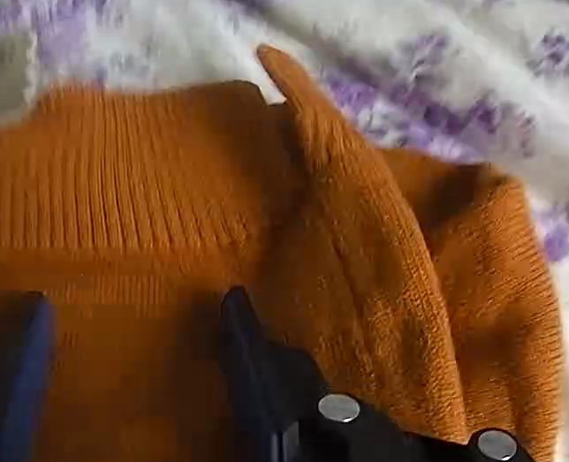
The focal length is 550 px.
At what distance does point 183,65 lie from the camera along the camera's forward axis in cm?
17.6

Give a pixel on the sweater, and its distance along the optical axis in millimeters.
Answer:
(135, 206), 120 millimeters

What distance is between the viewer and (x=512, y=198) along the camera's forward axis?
4.39 inches

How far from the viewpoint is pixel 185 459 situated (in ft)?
0.319

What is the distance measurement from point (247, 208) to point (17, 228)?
5.4cm

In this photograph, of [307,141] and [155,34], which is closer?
[307,141]

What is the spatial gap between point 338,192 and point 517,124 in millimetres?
70

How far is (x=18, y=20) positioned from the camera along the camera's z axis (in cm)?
20.3

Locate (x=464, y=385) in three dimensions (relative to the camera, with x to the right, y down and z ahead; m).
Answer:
(0.037, 0.031, 0.103)

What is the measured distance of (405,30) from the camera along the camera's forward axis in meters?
0.166

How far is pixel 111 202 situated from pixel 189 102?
3.4 centimetres

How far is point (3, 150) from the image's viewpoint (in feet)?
0.413

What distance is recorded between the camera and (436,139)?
152mm

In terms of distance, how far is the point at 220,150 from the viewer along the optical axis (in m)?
0.128

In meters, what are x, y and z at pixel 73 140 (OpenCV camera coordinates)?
(-0.053, -0.023, 0.129)

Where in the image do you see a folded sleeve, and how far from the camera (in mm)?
[365,241], 107 mm

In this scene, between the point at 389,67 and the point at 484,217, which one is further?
the point at 389,67

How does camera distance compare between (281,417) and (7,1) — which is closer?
(281,417)

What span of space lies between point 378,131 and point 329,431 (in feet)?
0.317
